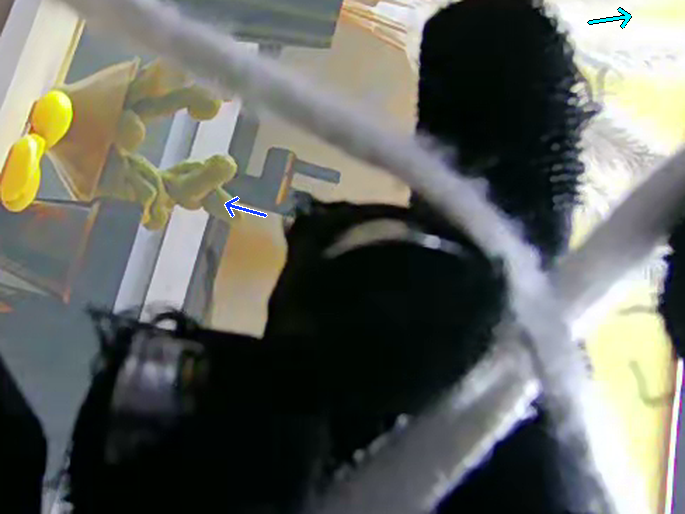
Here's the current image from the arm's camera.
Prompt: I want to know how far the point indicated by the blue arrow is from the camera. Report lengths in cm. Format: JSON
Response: {"estimate_cm": 51.6}

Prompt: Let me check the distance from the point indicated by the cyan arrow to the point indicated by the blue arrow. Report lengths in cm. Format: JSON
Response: {"estimate_cm": 35.5}

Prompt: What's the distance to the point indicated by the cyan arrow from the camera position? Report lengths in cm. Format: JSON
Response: {"estimate_cm": 63.0}

